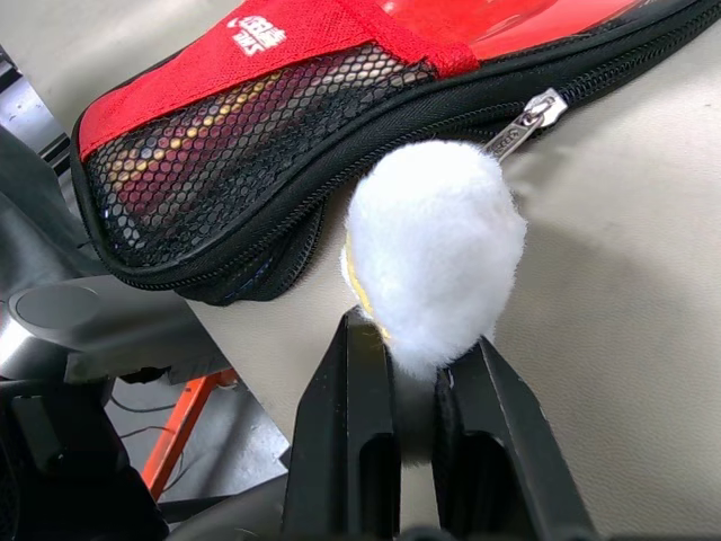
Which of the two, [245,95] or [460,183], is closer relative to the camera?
[460,183]

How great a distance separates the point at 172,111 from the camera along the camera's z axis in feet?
0.55

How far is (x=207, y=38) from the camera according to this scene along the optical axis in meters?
0.18

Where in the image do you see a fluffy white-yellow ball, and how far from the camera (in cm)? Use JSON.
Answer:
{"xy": [434, 242], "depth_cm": 6.4}

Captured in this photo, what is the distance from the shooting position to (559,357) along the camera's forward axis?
0.358 ft

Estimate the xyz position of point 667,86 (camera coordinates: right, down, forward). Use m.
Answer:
(0.092, -0.053, 0.129)

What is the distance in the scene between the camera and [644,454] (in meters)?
0.10

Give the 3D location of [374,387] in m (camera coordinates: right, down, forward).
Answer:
(0.003, 0.017, 0.064)

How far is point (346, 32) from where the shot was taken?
0.15 m

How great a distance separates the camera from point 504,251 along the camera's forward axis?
67mm

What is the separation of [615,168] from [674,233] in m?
0.02

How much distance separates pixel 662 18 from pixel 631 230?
0.07 m

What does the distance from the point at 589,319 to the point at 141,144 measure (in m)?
0.16

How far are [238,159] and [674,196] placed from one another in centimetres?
12.8

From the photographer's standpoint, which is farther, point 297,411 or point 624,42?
point 624,42

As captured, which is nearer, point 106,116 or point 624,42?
point 624,42

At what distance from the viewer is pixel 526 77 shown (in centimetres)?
12.8

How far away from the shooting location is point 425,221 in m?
0.06
